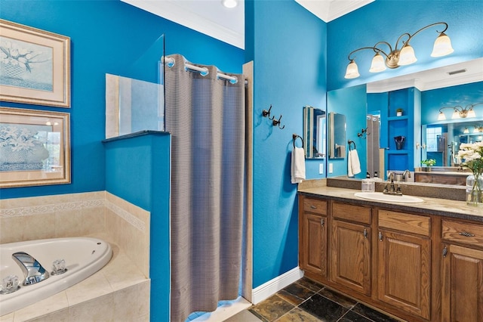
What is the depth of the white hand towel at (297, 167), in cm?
228.9
